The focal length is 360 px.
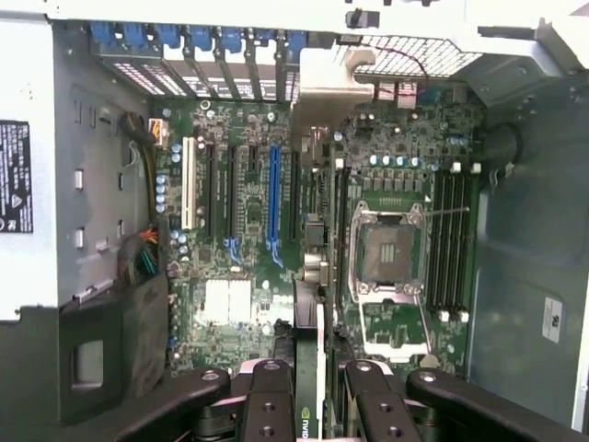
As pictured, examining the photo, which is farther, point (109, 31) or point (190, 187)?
point (190, 187)

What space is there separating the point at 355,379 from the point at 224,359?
0.984ft

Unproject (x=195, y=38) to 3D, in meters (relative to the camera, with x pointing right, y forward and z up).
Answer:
(-0.062, 0.226, 0.118)

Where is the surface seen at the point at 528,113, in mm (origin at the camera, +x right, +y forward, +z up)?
(191, 292, 91)

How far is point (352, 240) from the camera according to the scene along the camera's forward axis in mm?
362

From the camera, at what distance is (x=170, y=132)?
1.142ft

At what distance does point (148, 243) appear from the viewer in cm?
32.3

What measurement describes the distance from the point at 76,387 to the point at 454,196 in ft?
1.153

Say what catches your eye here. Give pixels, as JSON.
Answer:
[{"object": "gpu", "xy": [306, 322]}]

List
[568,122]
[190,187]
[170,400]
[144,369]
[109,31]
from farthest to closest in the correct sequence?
[190,187]
[144,369]
[568,122]
[109,31]
[170,400]

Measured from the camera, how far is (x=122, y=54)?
237mm

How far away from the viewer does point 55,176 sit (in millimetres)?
209

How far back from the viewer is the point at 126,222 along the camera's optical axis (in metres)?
0.308

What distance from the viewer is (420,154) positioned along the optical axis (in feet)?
1.176

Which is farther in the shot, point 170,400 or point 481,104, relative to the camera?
point 481,104

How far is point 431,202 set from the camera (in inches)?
14.29

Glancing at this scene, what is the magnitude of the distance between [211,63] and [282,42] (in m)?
0.052

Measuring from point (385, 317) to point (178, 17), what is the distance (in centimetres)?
31.3
